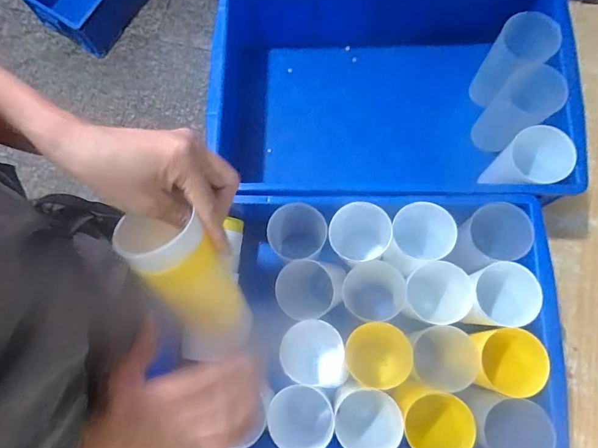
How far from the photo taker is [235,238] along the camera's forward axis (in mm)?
490

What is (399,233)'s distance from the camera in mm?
473

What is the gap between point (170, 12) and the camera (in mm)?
1562

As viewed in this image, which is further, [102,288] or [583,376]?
[583,376]

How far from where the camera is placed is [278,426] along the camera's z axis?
0.452m

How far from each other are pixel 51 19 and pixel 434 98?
152.3 cm

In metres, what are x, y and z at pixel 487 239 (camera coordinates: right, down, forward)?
(0.211, 0.020, 0.472)

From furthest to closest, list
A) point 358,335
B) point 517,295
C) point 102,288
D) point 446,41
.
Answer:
point 446,41 → point 358,335 → point 517,295 → point 102,288

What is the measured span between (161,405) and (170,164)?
0.577 ft

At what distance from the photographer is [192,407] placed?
28.7 cm

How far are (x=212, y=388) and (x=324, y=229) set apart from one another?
204 mm

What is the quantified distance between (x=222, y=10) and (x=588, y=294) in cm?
57.9

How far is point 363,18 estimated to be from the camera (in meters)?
0.565

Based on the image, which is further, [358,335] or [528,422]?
[358,335]

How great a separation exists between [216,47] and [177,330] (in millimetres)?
347

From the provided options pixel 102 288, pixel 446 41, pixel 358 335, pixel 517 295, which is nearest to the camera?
pixel 102 288

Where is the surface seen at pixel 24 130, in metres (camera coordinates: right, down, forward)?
(-0.190, -0.064, 0.269)

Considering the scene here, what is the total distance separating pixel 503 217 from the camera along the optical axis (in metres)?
0.452

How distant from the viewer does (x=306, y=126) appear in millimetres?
591

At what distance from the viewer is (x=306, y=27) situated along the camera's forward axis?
577mm

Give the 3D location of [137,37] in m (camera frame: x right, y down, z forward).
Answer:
(-0.619, -0.703, 1.532)

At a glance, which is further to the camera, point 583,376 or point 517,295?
point 583,376

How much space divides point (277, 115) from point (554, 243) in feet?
1.335
